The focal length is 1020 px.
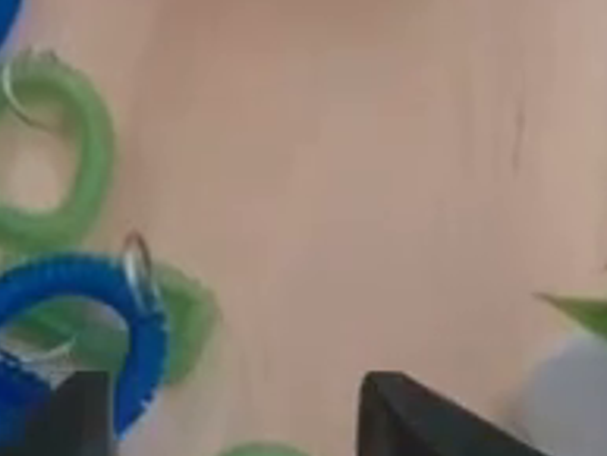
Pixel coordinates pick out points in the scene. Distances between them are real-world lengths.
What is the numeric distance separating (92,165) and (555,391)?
5.16 inches

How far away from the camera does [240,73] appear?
307 millimetres

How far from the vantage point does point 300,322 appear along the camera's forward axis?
281 mm

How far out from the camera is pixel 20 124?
0.277 m

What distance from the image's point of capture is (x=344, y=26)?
0.326 meters

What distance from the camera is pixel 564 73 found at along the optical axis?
34.5 centimetres

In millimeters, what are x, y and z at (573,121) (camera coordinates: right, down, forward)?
(82, -33, 338)

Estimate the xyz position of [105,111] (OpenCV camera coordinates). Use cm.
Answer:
(-5.6, -3.3, 28.6)

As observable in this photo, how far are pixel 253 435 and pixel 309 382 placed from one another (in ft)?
0.072

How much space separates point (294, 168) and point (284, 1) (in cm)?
5.8

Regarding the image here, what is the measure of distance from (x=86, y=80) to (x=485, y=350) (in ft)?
0.443

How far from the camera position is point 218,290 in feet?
0.909

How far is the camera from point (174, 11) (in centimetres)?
30.9

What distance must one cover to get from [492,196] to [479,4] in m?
0.069

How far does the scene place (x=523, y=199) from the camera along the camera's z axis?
0.320 meters

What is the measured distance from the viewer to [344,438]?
0.891 feet

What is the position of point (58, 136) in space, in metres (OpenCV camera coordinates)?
(-0.069, -0.026, 0.280)
